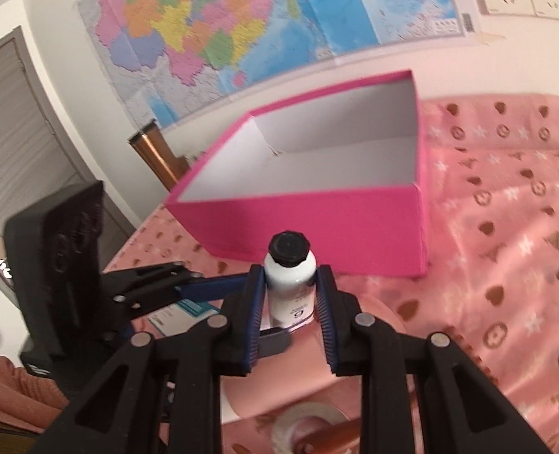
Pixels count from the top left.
Give me the range from the camera to the point at (438, 277).
(A) 8.8 centimeters
(B) 18.2 centimeters
(C) 2.1 centimeters
(D) 4.3 centimeters
B
How far is the point at (240, 355) from me, looking through this camera?
(A) 3.6 centimeters
(B) 7.1 centimeters
(C) 5.0 centimeters
(D) 2.6 centimeters
B
Depth of the point at (268, 190) from the viewer?
(A) 40.4 centimeters
(B) 201.2 centimeters
(C) 117.9 centimeters
(D) 69.0 centimeters
A
Can you measure the point at (132, 303) to the point at (189, 93)?
(A) 52.8 centimeters
(B) 37.6 centimeters
A
Which has the lower depth value, the point at (132, 303) or the point at (381, 316)?
(A) the point at (132, 303)
(B) the point at (381, 316)
A
Which lies at a shorter distance from the camera: the point at (189, 93) or the point at (239, 11)?
(A) the point at (239, 11)
(B) the point at (189, 93)
A
Please estimate how far the point at (438, 277) lies from the point at (268, 190).
(A) 18.2 centimeters
(B) 28.8 centimeters
B
